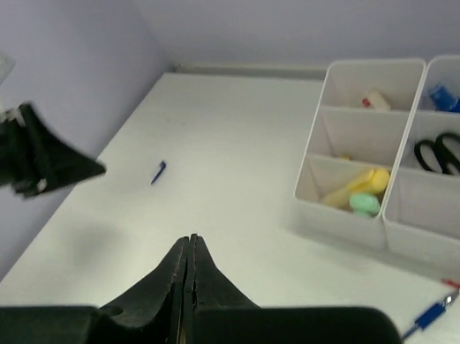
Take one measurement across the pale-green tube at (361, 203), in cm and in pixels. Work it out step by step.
True size ≈ 2.4 cm
Endpoints: (350, 201), (379, 206)
Apparent size = √((379 - 350)² + (206 - 201)²) = 29 px
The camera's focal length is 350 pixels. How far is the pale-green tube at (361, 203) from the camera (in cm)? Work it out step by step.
Depth = focal length · true size / apparent size = 350 · 2.4 / 29 = 29.0 cm
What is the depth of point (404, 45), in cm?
48.4
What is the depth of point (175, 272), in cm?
10.2
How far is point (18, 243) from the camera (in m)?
0.73
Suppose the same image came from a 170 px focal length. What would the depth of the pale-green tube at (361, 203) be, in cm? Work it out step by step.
Depth = focal length · true size / apparent size = 170 · 2.4 / 29 = 14.1 cm
